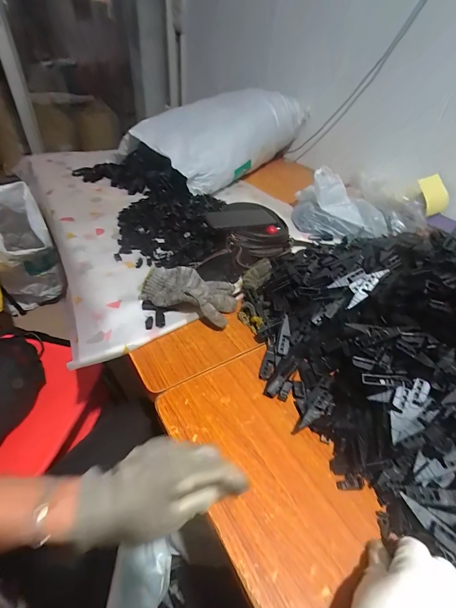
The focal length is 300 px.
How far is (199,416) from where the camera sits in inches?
16.52

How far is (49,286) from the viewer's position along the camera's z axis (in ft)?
4.02

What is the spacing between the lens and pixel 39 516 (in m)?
0.27

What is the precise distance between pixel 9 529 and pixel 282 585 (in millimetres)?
257

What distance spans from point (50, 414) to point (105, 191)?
0.66m

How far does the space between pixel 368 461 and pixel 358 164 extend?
3.646 ft

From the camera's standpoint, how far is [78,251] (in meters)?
0.67

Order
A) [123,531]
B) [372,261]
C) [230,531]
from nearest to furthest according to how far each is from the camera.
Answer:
[123,531]
[230,531]
[372,261]

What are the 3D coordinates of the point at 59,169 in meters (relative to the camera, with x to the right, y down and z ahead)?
(-0.569, -0.455, 1.032)

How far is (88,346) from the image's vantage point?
506 mm

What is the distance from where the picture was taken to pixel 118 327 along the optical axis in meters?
0.53

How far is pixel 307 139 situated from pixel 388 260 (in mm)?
970

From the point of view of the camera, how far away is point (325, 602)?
0.29m

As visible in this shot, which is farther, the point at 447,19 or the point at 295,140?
the point at 295,140

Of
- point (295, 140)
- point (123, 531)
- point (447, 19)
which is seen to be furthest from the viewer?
point (295, 140)

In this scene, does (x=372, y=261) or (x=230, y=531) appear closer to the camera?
(x=230, y=531)

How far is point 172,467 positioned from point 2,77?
268.0 cm

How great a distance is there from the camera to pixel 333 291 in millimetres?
503

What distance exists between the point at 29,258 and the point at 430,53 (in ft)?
4.48

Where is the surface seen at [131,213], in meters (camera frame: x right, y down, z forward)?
(-0.264, -0.245, 0.830)

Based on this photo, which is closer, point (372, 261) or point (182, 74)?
point (372, 261)

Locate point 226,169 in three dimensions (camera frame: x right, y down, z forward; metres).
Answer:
(-0.004, -0.409, 0.927)

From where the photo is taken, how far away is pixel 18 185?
1.02 meters
